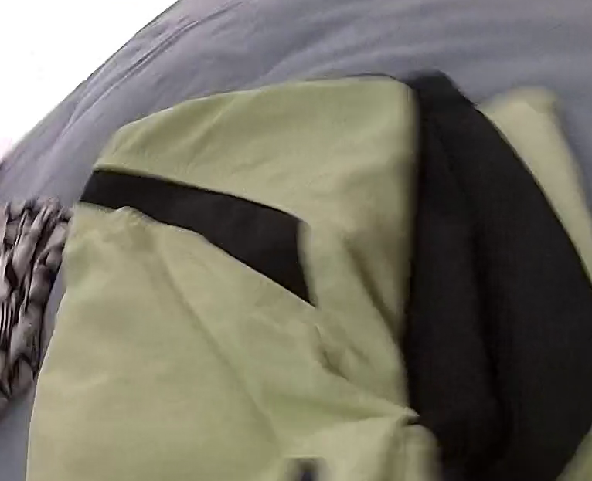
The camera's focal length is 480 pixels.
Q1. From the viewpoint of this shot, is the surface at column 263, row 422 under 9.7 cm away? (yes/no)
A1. no

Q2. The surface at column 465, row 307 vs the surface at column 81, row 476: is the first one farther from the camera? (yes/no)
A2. no

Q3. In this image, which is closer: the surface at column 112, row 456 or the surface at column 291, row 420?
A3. the surface at column 291, row 420

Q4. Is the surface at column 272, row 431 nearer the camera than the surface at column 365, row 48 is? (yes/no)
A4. yes

